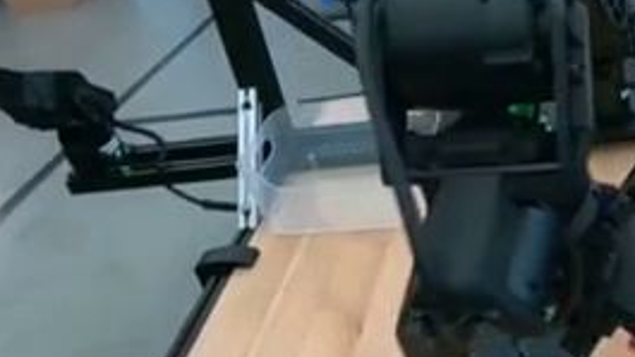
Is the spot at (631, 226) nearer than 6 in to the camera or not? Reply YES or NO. NO
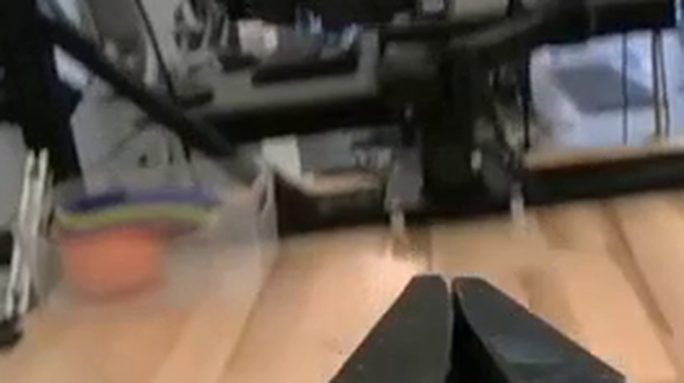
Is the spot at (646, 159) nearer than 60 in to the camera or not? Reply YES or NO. YES
